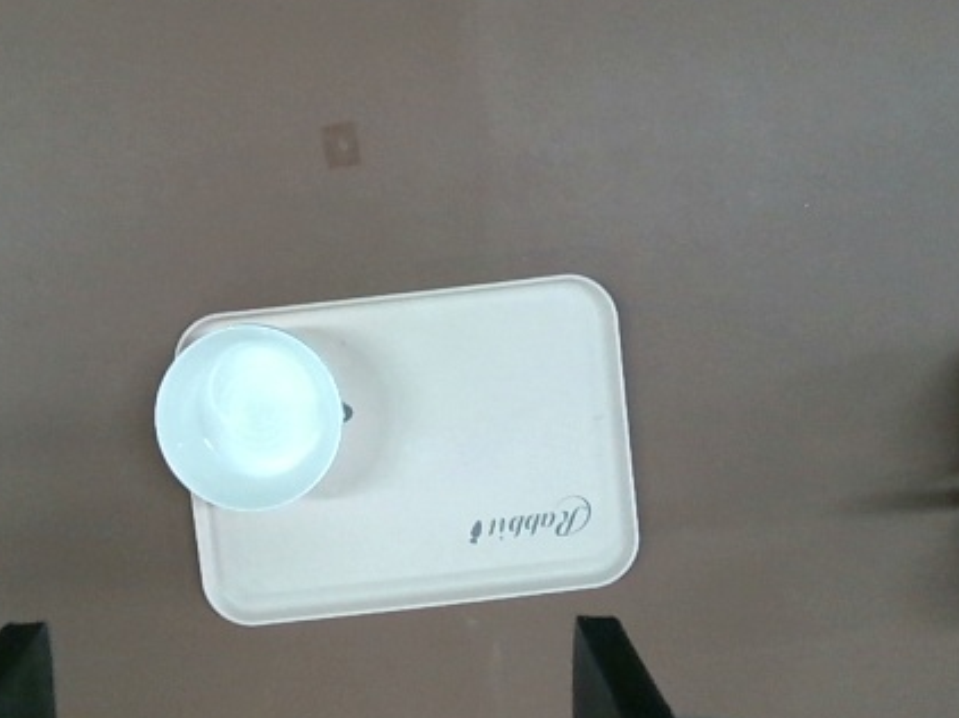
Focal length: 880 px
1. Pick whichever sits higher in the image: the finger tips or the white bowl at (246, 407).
The white bowl at (246, 407) is higher in the image.
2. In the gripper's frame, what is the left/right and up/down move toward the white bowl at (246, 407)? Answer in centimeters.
Go 7.6 cm to the left and 4.6 cm down.
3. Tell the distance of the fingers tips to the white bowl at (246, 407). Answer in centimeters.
The gap is 43.7 cm.
